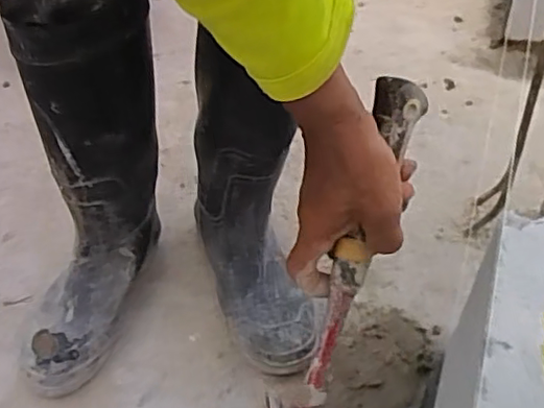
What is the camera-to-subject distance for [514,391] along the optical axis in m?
0.39

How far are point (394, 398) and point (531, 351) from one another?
0.746 ft

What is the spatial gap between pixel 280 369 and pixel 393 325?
0.15 m

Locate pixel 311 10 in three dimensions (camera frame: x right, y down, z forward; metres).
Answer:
(0.022, -0.118, 0.378)

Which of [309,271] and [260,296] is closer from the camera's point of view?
[309,271]

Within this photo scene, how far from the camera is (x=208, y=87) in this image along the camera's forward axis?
58.4cm

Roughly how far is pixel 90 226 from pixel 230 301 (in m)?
0.16

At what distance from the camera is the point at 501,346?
41.4 centimetres

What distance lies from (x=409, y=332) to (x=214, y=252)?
21.3cm

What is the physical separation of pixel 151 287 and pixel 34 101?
11.33 inches

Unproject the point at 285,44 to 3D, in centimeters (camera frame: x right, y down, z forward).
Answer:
(0.7, -9.8, 37.9)

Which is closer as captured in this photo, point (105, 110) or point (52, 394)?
point (105, 110)

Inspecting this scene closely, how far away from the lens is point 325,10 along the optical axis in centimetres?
39.0

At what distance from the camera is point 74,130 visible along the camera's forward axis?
506 millimetres

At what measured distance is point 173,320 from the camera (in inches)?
26.58

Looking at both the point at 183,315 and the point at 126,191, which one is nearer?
the point at 126,191

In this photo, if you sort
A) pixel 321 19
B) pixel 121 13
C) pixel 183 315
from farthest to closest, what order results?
pixel 183 315, pixel 121 13, pixel 321 19

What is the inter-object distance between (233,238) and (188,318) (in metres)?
0.11

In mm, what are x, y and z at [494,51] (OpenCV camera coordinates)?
(366, -262, 1117)

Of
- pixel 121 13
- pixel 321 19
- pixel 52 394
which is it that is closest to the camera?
pixel 321 19

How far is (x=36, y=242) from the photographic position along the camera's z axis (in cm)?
73.3

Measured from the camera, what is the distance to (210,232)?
655mm

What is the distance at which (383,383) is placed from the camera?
63.2cm
